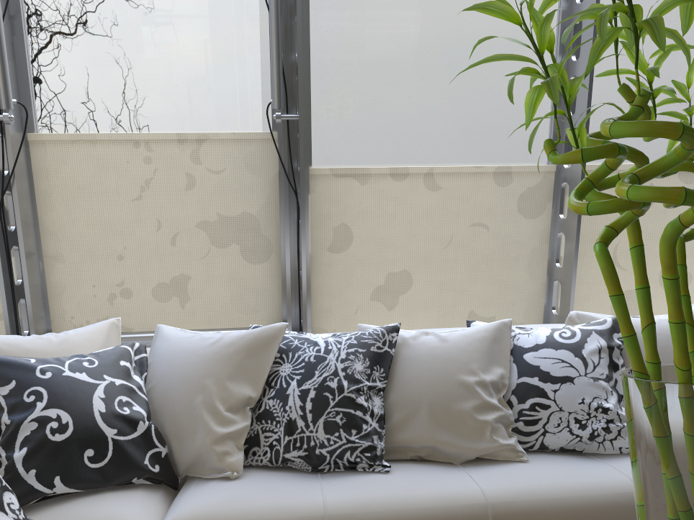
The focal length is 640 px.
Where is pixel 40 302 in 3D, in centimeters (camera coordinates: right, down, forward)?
(-169, 23, 355)

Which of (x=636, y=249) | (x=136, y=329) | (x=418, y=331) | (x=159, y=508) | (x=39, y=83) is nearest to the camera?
(x=636, y=249)

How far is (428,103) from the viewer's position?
360cm

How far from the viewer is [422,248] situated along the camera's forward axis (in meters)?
3.74

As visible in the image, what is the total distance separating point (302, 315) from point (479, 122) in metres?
1.52

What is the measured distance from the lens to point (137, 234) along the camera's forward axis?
11.6ft

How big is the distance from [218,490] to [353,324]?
6.56ft

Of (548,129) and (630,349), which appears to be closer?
(630,349)

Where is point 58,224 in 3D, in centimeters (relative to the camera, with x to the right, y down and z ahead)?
(-156, -20, 348)

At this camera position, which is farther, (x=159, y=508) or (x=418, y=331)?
(x=418, y=331)

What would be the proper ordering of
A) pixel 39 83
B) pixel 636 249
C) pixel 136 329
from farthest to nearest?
1. pixel 136 329
2. pixel 39 83
3. pixel 636 249

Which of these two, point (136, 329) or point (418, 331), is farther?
point (136, 329)

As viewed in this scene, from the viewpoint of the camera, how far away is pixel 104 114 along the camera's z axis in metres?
3.43

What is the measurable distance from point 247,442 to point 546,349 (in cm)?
110

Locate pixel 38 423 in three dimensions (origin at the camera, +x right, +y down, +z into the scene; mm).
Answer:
(-882, 467, 1839)

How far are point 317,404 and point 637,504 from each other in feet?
4.27

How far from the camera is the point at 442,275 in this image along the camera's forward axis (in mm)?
3791

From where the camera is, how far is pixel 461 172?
12.0 ft

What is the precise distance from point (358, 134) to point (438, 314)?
1.18m

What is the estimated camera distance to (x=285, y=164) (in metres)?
3.38

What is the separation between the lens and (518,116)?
367 cm

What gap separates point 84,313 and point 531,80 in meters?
3.19

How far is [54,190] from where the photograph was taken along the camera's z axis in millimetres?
3429
